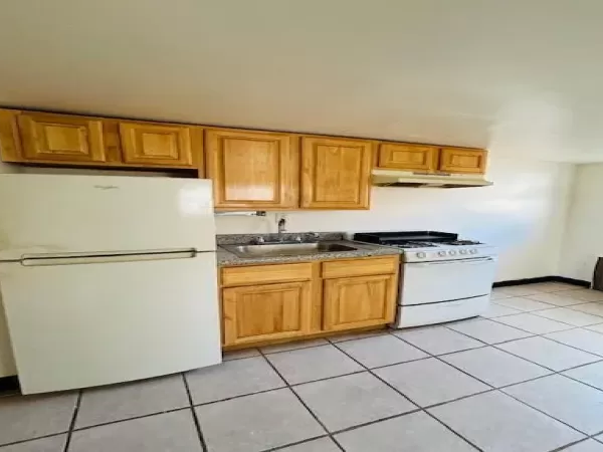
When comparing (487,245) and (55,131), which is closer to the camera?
(55,131)

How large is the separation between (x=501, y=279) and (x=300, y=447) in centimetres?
405

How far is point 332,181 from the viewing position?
3.03m

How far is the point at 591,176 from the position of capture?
4.45 metres

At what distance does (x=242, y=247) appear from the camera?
3.12m

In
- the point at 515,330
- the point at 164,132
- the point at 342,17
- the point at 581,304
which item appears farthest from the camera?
the point at 581,304

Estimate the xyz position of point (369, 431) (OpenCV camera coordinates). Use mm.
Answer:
(366, 1094, 1738)

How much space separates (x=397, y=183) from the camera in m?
3.28

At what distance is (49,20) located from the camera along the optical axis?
3.83 ft

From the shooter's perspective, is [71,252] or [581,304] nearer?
[71,252]

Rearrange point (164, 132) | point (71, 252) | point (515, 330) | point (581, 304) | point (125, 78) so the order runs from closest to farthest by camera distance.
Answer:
1. point (125, 78)
2. point (71, 252)
3. point (164, 132)
4. point (515, 330)
5. point (581, 304)

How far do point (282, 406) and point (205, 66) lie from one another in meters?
1.86

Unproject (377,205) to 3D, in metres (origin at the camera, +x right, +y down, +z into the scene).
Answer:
(0.86, -0.23, 3.64)

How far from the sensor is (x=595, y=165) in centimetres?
441

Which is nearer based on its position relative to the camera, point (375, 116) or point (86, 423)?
point (86, 423)

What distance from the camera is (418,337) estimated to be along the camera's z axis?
2910 millimetres

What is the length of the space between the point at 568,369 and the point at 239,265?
257 centimetres

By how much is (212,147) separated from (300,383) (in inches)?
73.2

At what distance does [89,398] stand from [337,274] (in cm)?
184

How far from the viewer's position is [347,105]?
2.09m

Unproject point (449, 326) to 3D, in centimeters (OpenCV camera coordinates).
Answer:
(147, 100, 315)

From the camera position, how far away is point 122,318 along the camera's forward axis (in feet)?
7.02

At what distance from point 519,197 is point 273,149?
354cm
